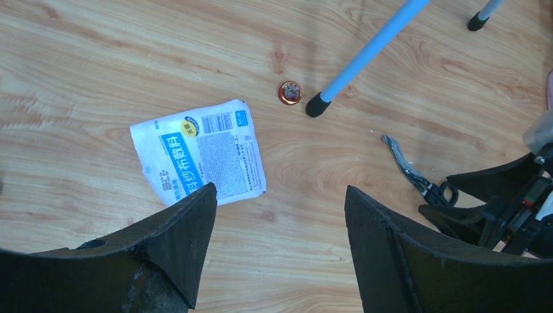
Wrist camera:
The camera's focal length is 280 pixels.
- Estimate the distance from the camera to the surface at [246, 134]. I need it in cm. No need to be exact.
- 28 cm from the camera.
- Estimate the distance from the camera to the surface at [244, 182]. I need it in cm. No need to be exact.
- 28 cm from the camera.
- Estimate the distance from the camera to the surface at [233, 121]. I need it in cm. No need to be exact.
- 28 cm from the camera.
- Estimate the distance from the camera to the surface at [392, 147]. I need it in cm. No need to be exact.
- 35 cm from the camera.
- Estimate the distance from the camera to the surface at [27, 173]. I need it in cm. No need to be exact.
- 23 cm from the camera.
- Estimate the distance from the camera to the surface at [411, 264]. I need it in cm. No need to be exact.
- 8 cm from the camera.
